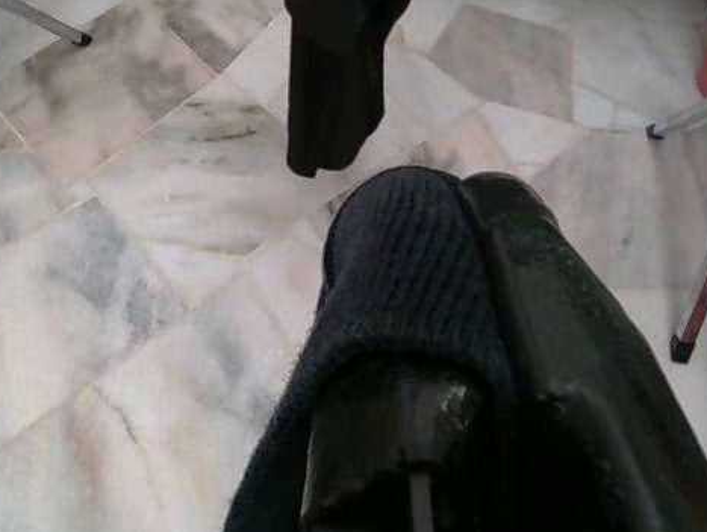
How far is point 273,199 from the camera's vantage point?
0.955 meters

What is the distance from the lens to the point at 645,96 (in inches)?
42.63

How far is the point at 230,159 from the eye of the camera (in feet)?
3.258

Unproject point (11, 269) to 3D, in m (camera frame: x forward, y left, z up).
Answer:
(0.888, 0.492, -0.004)

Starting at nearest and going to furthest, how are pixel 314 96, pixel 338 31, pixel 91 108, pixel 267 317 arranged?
1. pixel 338 31
2. pixel 314 96
3. pixel 267 317
4. pixel 91 108

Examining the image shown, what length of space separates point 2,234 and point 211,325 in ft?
1.182

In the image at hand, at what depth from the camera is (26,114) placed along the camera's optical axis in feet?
3.407

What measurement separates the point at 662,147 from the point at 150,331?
0.871 meters

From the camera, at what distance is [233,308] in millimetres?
861

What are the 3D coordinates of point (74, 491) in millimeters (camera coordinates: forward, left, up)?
(741, 328, -265)

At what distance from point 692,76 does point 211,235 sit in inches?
36.33

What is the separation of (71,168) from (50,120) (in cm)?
12.2

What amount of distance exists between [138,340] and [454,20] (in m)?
0.838

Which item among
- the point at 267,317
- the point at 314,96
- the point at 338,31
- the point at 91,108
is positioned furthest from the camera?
the point at 91,108

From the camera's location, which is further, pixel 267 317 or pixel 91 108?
pixel 91 108

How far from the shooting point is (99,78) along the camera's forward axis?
1086mm

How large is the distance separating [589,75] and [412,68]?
33.0 cm

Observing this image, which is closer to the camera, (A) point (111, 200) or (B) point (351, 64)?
(B) point (351, 64)

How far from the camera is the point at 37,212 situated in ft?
3.075

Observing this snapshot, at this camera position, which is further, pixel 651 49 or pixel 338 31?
pixel 651 49

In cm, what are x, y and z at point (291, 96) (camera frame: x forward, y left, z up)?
(73.1, 7.5, 20.5)

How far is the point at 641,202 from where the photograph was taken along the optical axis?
96.1cm

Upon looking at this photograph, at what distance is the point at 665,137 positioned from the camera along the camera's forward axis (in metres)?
1.033
